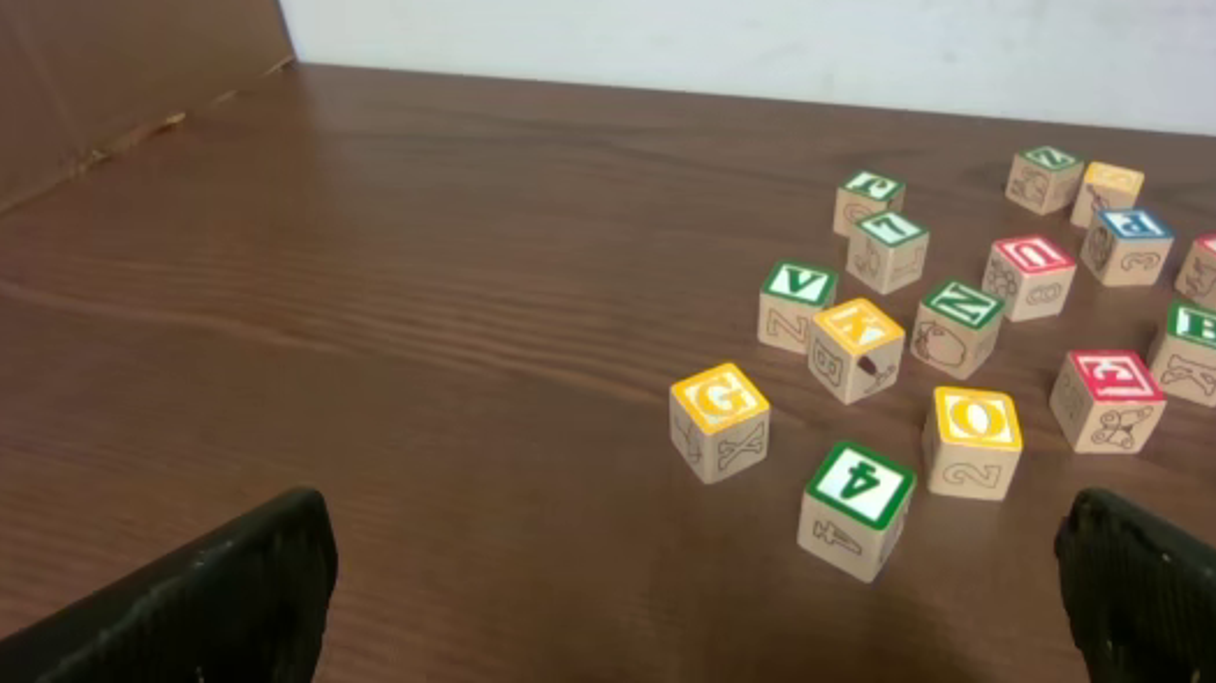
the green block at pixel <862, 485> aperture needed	0.030 metres
